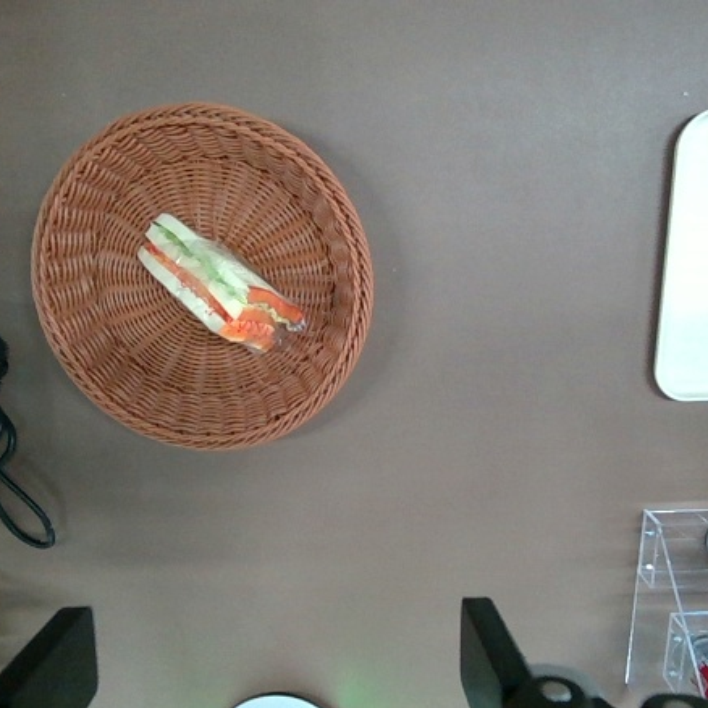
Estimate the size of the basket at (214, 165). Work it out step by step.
True size ≈ 29.2 cm
Edges: (202, 104), (202, 448)
Size in pixels = 448 − 104 = 344 px
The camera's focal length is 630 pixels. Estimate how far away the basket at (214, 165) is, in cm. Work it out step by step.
Distance from the camera = focal length × true size ÷ size in pixels = 630 × 29.2 ÷ 344 = 53.5 cm
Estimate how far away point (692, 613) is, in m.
0.687
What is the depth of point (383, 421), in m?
0.628
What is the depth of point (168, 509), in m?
0.656
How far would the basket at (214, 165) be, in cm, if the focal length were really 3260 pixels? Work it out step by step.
Distance from the camera = focal length × true size ÷ size in pixels = 3260 × 29.2 ÷ 344 = 276.7 cm
